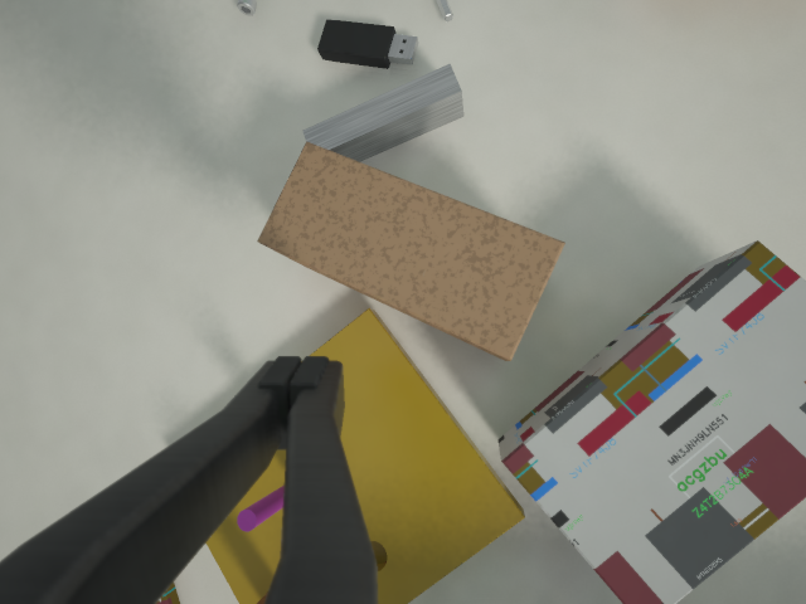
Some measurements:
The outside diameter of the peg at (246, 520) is 7 mm.
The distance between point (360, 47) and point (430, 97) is 53 mm.
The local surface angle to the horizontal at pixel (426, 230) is 0°.
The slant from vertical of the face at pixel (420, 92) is 90°.
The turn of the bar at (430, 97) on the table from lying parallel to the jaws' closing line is 20°.
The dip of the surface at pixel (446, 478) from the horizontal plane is 0°.
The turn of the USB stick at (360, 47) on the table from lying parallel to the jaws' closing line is 15°.
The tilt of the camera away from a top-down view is 13°.
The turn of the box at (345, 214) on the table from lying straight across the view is 26°.
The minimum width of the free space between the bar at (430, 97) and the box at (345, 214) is 10 mm.
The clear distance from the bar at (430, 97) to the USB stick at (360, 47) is 21 mm.
